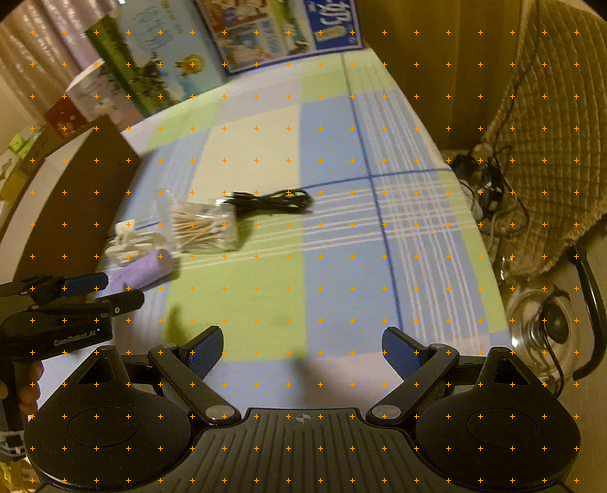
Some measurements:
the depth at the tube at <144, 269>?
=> 10.5 inches
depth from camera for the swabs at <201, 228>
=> 10.6 inches
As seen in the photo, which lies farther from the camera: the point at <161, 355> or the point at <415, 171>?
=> the point at <415, 171>
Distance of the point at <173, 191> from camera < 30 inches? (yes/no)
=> yes
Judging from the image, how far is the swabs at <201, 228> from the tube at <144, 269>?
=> 3.1 inches
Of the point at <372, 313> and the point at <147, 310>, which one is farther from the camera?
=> the point at <147, 310>
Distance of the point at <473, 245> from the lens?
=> 8.7 inches
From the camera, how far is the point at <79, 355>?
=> 10.4 inches
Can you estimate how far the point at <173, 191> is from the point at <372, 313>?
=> 11.7 inches
